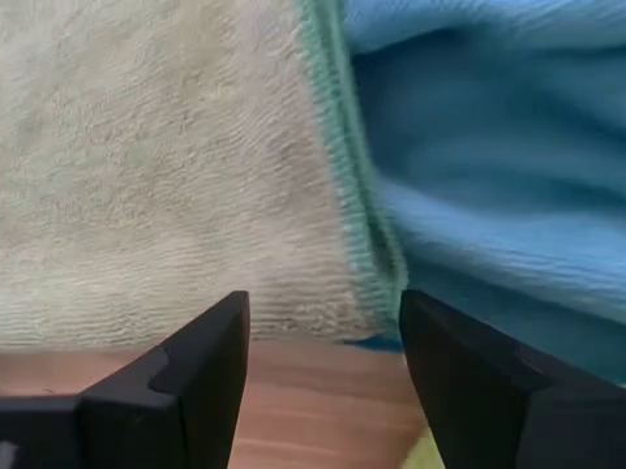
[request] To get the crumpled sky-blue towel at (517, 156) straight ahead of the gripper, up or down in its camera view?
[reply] up
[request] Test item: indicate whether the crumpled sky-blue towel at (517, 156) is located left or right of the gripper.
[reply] right
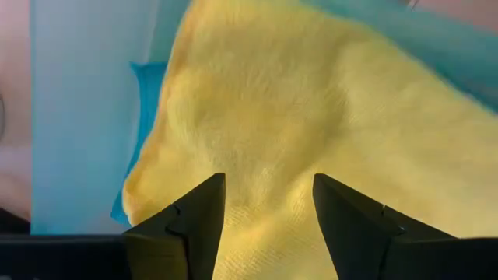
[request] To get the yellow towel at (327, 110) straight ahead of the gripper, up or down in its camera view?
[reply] up
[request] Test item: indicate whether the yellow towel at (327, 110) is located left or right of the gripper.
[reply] right
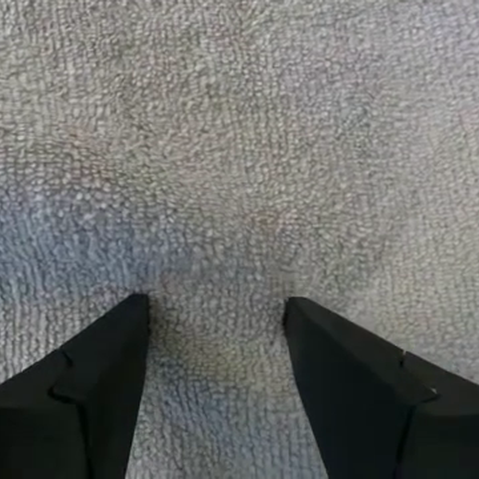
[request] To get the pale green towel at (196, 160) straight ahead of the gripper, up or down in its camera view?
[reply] up
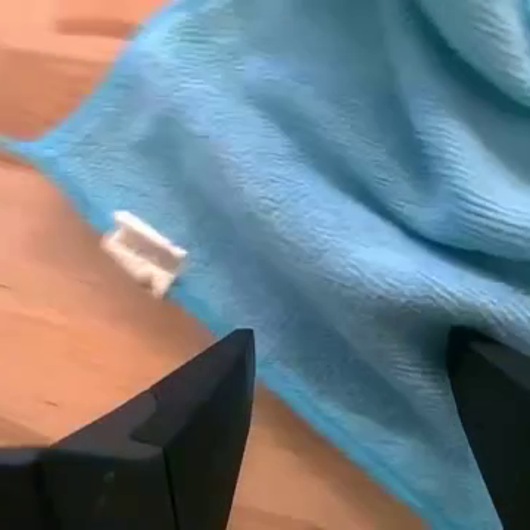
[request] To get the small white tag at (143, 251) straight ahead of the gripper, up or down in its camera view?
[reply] up
